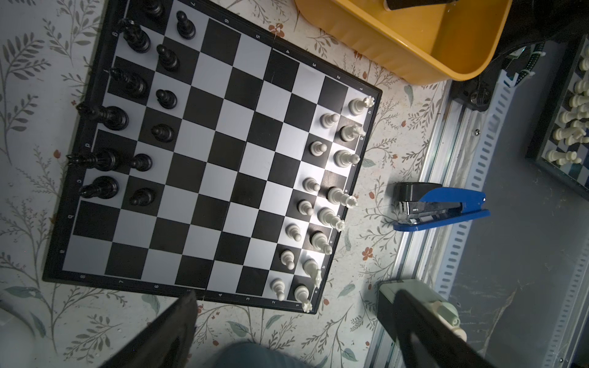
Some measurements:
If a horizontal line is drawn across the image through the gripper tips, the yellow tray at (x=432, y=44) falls above it.
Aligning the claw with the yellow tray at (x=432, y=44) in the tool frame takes 0.195 meters to the right and 0.122 meters up.
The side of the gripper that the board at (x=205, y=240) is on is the left.
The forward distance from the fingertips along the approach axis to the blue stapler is 0.183 meters.
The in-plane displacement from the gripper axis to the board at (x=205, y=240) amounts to 0.094 meters to the left and 0.063 meters down.
